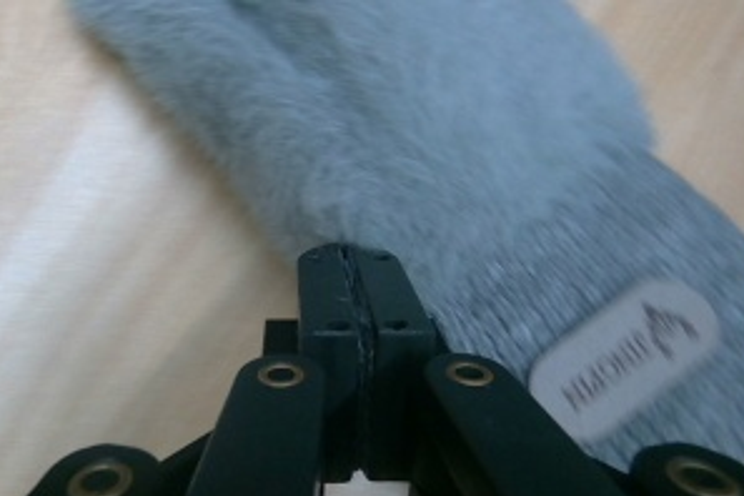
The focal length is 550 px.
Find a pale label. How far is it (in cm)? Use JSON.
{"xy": [627, 359], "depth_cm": 12.6}
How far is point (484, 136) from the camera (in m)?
0.13
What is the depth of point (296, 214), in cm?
11.3
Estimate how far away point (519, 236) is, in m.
0.13
